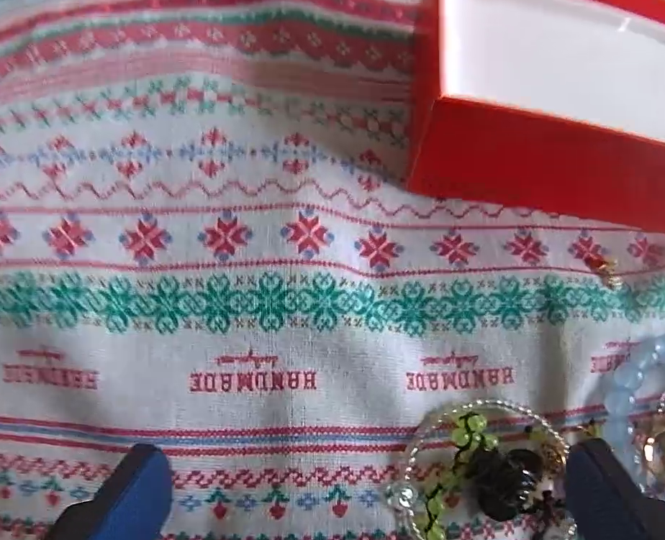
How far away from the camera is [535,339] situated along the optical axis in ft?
0.644

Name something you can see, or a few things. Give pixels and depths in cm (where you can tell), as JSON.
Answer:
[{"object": "pale blue bead bracelet", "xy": [661, 354]}, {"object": "open red box", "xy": [608, 165], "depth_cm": 17.5}]

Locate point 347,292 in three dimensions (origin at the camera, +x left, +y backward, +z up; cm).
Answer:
(-0.6, -19.8, -0.8)

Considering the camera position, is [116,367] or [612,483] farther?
[116,367]

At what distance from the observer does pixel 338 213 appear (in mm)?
210

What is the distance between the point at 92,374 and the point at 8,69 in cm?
16.7

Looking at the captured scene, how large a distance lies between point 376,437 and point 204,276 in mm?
86

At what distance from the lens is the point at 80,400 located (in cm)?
17.2

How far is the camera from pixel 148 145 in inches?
8.00

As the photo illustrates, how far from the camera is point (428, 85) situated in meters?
0.189

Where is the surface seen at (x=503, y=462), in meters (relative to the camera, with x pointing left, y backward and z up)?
(-0.060, -0.170, -0.068)

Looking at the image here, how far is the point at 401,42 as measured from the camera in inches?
10.07

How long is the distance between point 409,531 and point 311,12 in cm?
24.0

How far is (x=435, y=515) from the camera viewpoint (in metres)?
0.170

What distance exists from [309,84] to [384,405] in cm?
14.9

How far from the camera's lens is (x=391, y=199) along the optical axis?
8.77 inches

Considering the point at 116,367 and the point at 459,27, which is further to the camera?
the point at 459,27

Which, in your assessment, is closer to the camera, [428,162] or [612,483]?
[612,483]
